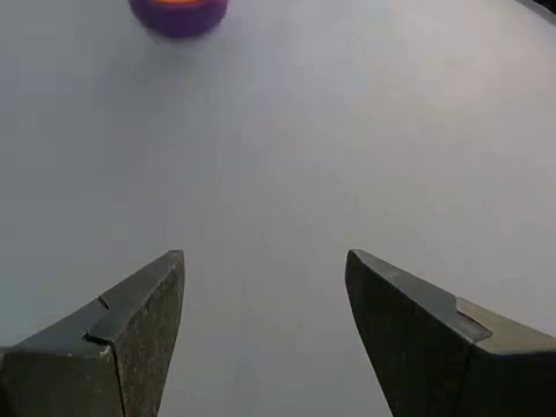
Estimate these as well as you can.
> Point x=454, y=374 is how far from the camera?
6.6 centimeters.
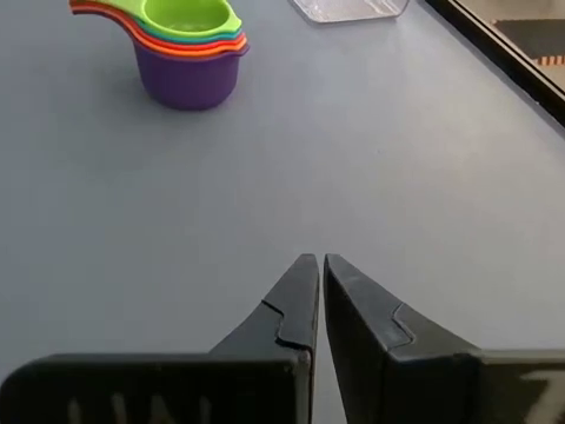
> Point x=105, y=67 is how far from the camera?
34.3 centimeters.
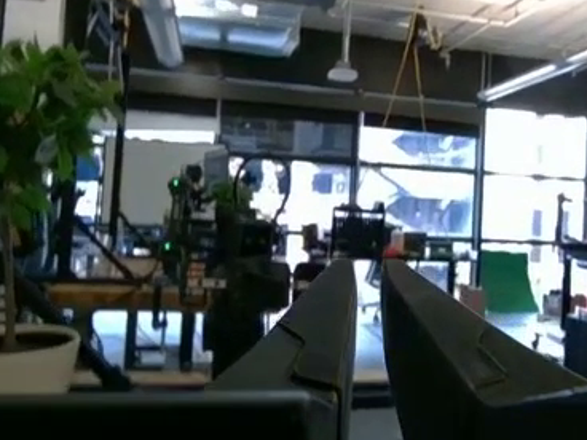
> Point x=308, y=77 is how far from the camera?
547.0 centimeters.
